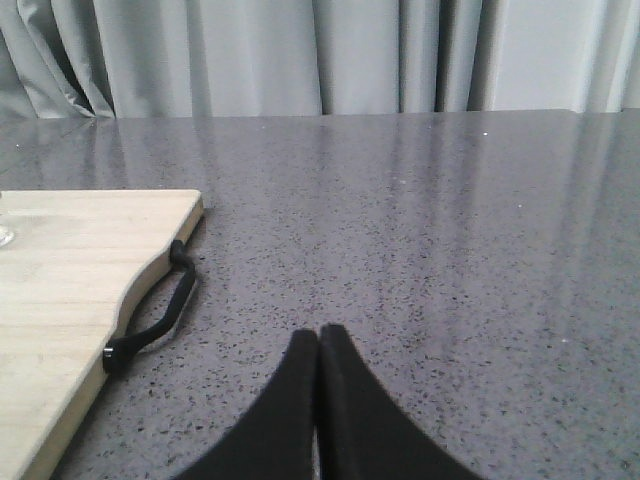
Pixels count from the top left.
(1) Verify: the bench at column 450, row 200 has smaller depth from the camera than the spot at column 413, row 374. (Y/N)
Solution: N.
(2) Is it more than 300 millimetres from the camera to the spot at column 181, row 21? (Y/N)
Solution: Y.
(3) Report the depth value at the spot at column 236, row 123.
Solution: The spot at column 236, row 123 sits about 668 millimetres away.
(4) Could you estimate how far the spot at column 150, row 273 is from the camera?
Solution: Depth: 289 millimetres.
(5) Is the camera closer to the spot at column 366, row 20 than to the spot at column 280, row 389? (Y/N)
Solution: N.
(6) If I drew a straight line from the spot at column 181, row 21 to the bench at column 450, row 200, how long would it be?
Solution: Roughly 473 millimetres.
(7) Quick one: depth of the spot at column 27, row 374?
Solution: It's about 205 millimetres away.
